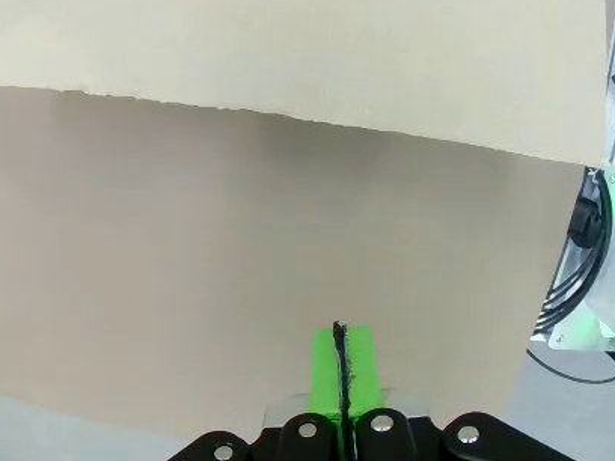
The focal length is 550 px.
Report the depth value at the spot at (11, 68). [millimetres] 243 mm
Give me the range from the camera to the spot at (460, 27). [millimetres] 248 mm
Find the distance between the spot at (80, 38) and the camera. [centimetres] 24.5 cm
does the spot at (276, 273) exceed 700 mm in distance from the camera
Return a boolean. false
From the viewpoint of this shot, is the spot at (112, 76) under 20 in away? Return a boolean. true
